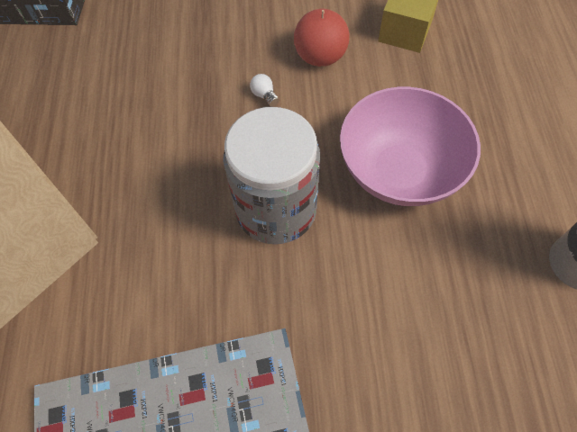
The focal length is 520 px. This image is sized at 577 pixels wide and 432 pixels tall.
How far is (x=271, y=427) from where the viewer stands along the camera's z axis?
0.446 m

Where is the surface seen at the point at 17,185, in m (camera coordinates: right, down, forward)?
(-0.213, -0.024, 0.406)

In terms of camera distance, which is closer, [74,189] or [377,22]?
[74,189]

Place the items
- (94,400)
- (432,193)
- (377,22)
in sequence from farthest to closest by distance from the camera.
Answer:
(377,22)
(432,193)
(94,400)

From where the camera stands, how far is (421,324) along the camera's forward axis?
1.623 feet

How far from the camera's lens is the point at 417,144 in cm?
58.1

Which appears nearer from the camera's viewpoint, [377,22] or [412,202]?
[412,202]

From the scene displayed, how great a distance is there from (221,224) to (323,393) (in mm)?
199

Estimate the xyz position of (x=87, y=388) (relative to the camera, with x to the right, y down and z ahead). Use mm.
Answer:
(-179, 154, 463)

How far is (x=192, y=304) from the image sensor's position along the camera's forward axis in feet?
1.665

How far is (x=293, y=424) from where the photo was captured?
0.447 meters

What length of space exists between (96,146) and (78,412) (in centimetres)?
29.1

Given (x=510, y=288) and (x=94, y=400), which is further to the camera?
(x=510, y=288)

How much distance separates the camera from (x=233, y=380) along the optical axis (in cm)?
46.4

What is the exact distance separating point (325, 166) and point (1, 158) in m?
0.320

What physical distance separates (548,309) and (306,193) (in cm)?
26.3

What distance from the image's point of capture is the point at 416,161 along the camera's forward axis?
573 mm

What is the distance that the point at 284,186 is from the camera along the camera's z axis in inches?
17.09

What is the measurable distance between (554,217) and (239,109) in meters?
0.368

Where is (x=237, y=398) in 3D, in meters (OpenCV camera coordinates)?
(-0.045, 0.161, 0.457)

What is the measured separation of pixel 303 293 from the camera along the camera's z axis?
51.1 centimetres

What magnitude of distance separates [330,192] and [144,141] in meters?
0.222

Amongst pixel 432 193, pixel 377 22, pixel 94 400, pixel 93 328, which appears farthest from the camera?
pixel 377 22
